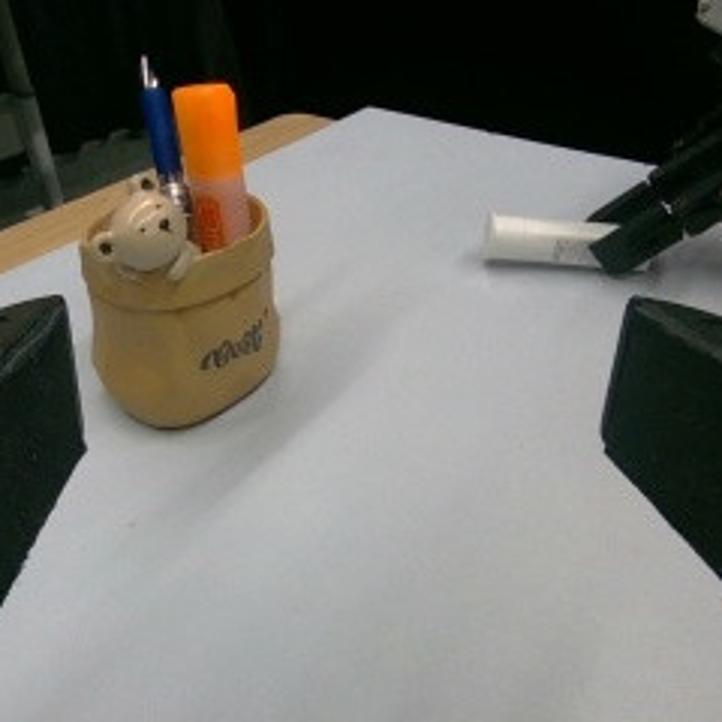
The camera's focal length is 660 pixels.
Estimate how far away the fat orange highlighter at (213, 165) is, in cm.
27.0
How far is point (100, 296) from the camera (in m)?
0.255
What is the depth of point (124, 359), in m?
0.266
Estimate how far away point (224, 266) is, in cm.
25.0
